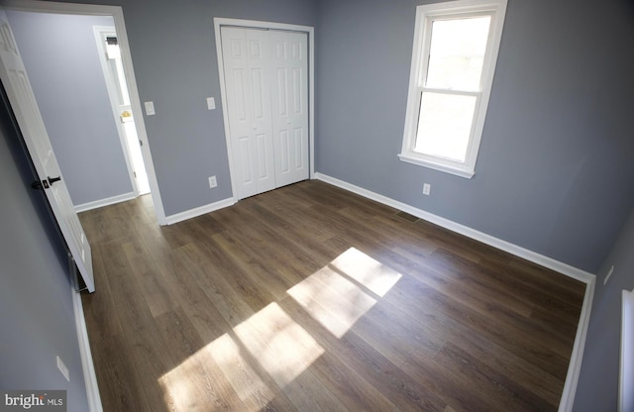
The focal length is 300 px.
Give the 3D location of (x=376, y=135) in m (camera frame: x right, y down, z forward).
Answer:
(0.75, -0.88, 3.68)

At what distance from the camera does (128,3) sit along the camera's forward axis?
2551 mm

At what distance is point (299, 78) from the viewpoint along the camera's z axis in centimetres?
407

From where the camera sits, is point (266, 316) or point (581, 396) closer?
point (581, 396)

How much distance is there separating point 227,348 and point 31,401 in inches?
41.7

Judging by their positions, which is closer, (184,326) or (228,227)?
(184,326)

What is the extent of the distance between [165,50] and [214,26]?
577 mm

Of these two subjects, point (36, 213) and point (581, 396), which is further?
point (36, 213)

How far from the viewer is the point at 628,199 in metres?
2.18

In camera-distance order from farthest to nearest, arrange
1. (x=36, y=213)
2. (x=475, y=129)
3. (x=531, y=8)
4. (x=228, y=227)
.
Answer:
1. (x=228, y=227)
2. (x=475, y=129)
3. (x=531, y=8)
4. (x=36, y=213)

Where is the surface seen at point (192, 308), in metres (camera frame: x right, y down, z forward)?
(-0.93, 0.77, 2.22)

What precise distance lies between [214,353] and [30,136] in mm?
1798

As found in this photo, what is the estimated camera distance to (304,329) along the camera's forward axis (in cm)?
205

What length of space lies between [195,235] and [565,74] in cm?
357

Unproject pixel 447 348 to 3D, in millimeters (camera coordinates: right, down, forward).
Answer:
(847, 924, 1922)

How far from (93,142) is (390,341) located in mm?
3872

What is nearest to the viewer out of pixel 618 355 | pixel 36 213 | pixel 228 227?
pixel 618 355

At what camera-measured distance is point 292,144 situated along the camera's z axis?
4.34 metres

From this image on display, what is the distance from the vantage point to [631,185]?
2152 millimetres

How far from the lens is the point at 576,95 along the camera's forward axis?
2.24 m

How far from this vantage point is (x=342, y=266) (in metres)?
2.69

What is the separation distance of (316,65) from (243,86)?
1.17m

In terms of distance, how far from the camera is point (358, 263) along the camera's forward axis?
8.93 feet
